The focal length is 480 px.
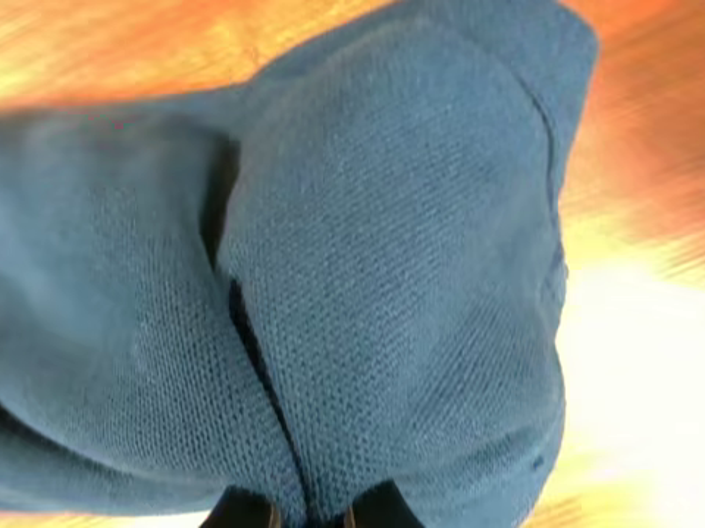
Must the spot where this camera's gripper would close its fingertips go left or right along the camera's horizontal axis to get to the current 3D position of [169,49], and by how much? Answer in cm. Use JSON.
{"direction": "left", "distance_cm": 9.2}

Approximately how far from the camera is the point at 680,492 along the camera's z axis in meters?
0.298

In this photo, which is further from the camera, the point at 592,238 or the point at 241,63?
the point at 592,238

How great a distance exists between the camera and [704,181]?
27.1 cm

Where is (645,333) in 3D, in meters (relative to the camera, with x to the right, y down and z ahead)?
(0.167, 0.040, 0.283)

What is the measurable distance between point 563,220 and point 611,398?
0.110 metres

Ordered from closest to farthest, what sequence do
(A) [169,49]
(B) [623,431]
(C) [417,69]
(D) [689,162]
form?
1. (C) [417,69]
2. (A) [169,49]
3. (D) [689,162]
4. (B) [623,431]

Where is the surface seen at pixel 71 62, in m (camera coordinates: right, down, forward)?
(-0.154, -0.110, 0.248)

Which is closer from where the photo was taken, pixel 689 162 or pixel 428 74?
pixel 428 74

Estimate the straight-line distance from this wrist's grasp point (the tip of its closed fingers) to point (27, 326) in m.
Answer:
0.174

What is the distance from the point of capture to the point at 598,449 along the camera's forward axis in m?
0.292

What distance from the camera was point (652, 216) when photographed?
273mm

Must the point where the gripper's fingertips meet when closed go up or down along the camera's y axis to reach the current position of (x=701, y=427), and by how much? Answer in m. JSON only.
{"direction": "down", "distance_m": 0.062}

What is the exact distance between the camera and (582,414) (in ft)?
0.945

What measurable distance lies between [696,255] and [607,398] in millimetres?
94

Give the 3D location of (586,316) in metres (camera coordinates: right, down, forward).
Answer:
(0.132, 0.030, 0.279)

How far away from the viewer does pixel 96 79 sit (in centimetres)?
25.0

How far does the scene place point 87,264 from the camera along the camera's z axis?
0.190 metres

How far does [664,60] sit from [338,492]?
0.292m

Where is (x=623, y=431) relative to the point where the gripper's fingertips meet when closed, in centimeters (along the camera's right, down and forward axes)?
(16.6, 6.5, 19.6)

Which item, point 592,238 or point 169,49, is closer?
point 169,49

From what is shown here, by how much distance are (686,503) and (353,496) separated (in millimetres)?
331

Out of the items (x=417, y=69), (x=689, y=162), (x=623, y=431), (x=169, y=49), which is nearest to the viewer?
(x=417, y=69)

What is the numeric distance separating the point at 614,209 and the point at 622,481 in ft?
0.537

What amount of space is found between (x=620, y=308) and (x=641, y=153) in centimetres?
8.6

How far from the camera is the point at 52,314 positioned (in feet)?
0.644

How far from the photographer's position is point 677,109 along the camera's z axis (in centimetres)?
26.5
